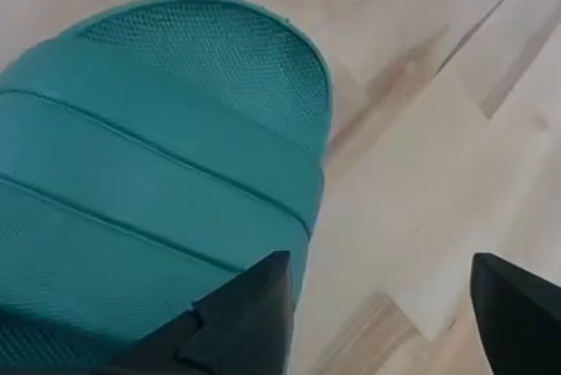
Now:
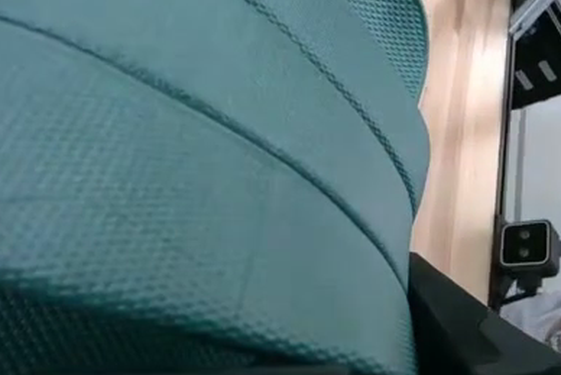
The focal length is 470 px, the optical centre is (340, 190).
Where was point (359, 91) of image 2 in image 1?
out of view
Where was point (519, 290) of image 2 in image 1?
out of view
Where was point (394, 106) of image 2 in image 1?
out of view
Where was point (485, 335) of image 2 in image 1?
on the gripper
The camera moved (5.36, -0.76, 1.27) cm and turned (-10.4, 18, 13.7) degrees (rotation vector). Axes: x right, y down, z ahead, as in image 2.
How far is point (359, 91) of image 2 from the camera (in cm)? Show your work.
Same point in image 1: out of view, so can't triangulate
Estimated depth ~ 8.9 cm
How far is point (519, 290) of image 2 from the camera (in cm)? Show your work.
Same point in image 1: out of view, so can't triangulate
Estimated depth ~ 44.0 cm
